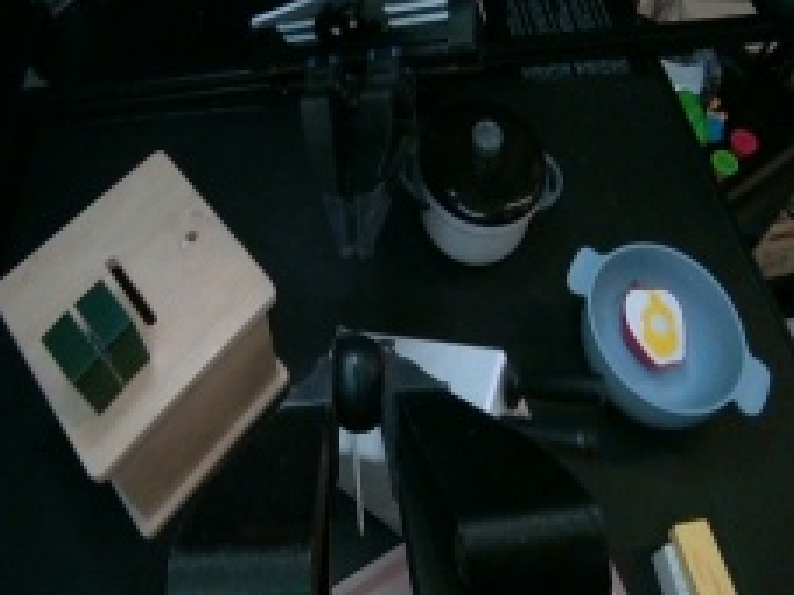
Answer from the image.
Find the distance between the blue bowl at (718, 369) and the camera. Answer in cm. 43.7 cm
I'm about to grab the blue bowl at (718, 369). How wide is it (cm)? 12.2 cm
